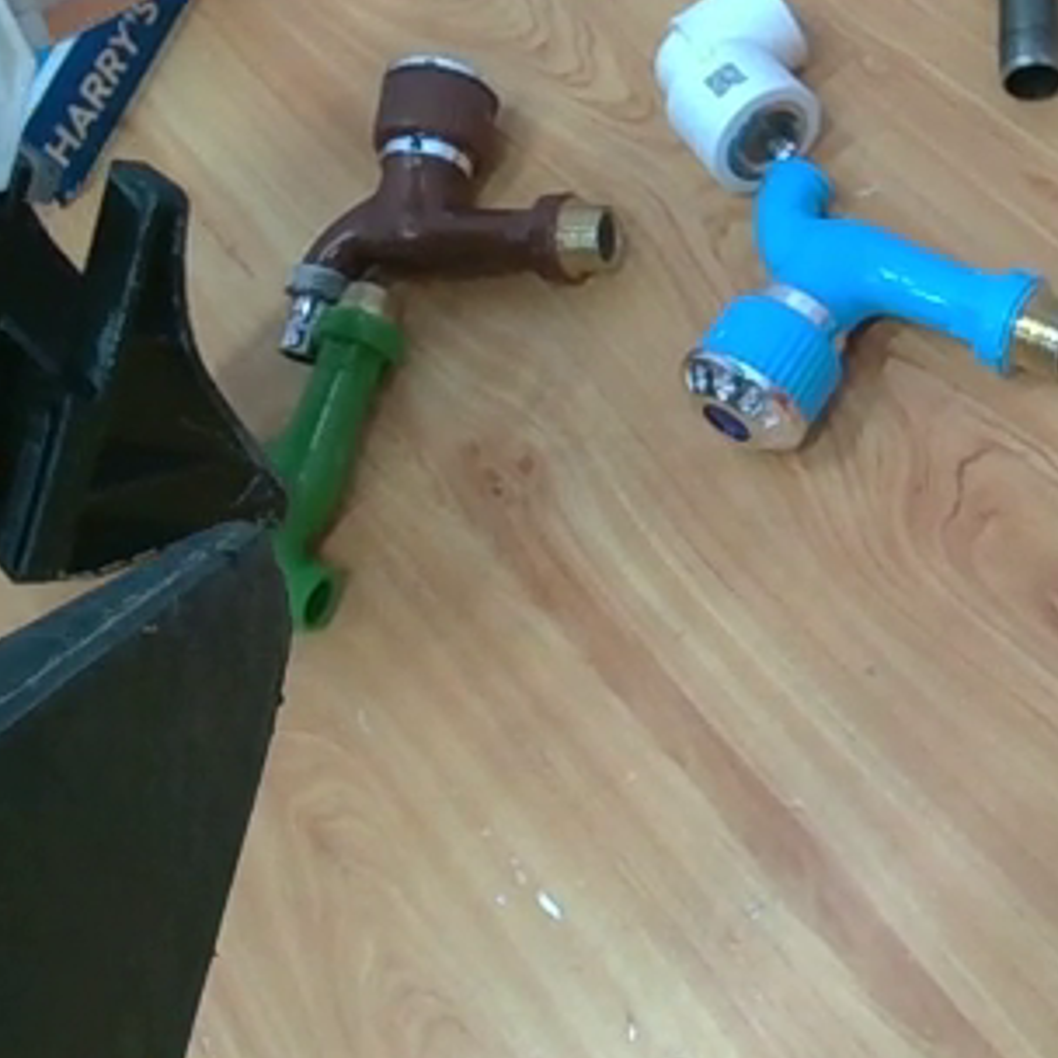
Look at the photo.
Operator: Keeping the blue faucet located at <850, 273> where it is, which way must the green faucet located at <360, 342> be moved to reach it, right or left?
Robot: Right
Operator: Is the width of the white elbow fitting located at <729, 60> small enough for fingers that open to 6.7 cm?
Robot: Yes
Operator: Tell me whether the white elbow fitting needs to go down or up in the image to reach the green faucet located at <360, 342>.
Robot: Down
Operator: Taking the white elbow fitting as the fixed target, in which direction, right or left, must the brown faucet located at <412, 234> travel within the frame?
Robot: Right
